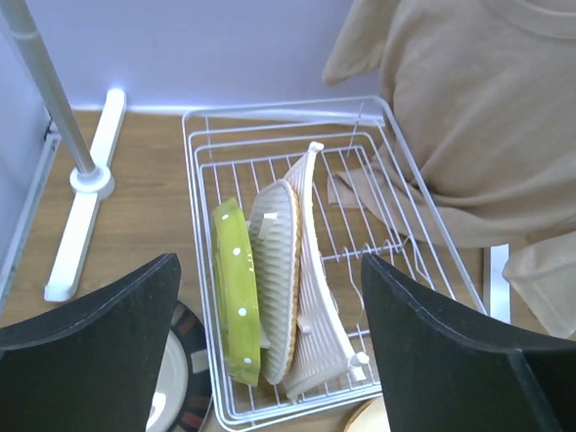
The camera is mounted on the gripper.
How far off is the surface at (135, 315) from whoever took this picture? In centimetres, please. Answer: The camera sees the surface at (135, 315) at a depth of 10.6 cm.
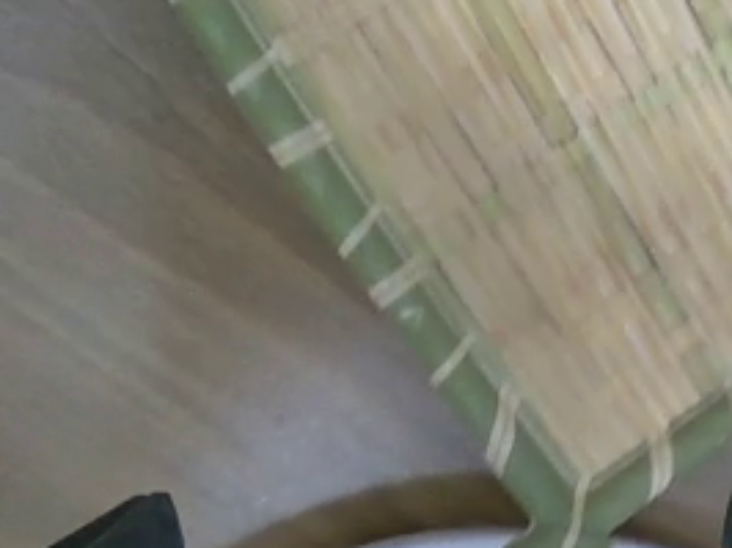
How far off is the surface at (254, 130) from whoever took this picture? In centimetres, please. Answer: The camera sees the surface at (254, 130) at a depth of 20.4 cm.
